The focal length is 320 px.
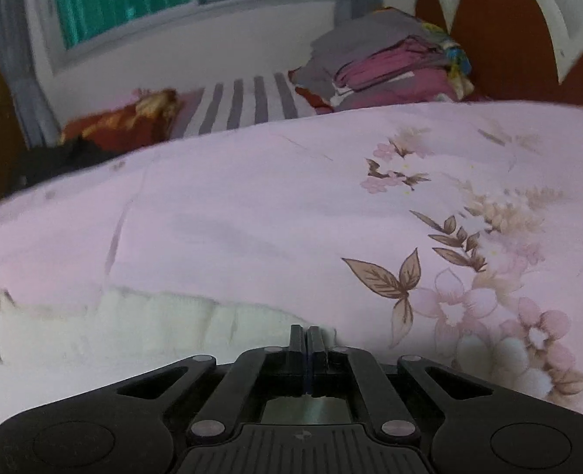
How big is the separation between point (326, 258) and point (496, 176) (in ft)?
0.582

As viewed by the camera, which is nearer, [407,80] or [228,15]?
[407,80]

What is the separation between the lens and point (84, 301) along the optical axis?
191mm

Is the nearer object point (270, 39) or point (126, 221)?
point (126, 221)

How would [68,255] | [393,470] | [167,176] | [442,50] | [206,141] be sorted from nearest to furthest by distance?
1. [393,470]
2. [68,255]
3. [167,176]
4. [206,141]
5. [442,50]

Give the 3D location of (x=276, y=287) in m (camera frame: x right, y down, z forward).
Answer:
(-0.009, 0.029, 0.187)

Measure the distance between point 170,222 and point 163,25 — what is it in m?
1.661

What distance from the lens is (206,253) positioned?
21.3cm

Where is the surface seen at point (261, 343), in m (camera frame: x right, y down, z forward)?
(-0.016, 0.054, 0.157)

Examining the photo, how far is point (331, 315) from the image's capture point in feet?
0.558

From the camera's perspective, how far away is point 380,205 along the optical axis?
0.231m

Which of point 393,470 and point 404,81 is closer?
point 393,470

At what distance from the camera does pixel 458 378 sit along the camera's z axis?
2.80 inches

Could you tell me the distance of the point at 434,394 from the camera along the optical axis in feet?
0.210

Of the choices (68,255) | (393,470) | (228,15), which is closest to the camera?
(393,470)

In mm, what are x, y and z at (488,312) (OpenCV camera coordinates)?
(112, 41, 155)

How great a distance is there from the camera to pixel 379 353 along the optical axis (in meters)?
0.151

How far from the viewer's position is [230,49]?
1469 mm

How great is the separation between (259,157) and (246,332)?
0.598 ft

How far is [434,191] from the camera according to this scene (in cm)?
23.4

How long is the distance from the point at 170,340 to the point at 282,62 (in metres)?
1.698

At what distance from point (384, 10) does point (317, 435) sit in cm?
164.1

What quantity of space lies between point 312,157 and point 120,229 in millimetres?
178
